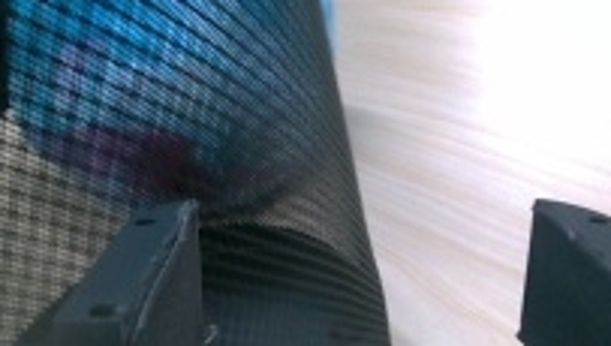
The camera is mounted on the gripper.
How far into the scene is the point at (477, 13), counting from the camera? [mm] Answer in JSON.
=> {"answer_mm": 481}
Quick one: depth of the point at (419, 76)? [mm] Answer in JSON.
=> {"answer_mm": 435}
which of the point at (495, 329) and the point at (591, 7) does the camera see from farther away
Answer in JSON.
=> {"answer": "point at (591, 7)"}
